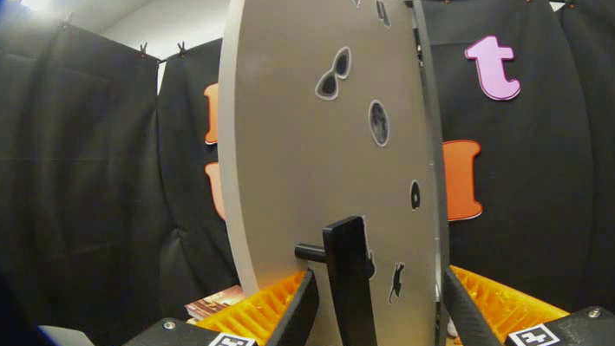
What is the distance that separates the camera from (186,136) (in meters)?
1.21

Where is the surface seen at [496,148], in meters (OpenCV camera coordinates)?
(0.615, -0.086, 0.782)

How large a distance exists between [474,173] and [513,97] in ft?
1.13

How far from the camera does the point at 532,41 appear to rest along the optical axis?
0.70m

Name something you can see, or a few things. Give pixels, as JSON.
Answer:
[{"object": "straight black bar handle", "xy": [350, 297]}, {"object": "shoe cabinet door", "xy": [309, 179]}]

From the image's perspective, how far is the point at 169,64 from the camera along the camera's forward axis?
49.49 inches

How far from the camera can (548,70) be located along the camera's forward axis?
689mm

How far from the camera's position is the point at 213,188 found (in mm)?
1202

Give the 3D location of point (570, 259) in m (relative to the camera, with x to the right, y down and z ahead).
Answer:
(0.927, 0.407, 0.665)

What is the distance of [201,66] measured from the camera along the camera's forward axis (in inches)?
45.98

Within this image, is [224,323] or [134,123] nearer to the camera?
[224,323]

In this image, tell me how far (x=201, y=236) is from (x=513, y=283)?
130.4cm

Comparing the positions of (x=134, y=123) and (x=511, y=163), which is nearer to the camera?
(x=511, y=163)

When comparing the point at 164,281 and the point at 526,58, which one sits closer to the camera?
the point at 526,58

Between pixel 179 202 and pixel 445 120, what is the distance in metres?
1.16

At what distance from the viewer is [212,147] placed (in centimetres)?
117.1

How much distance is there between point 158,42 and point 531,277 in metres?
2.34

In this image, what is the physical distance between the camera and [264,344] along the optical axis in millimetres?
88
